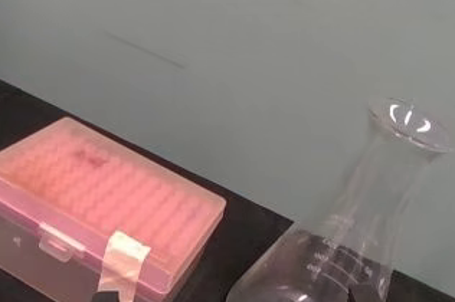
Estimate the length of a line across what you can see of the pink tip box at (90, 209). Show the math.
True span: about 9.3 cm
Endpoints: (43, 294), (125, 147)
Span in the image = sqrt((125 - 43)^2 + (294 - 147)^2) = 168 px
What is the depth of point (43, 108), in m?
0.464
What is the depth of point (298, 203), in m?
0.713
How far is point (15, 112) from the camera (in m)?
0.445
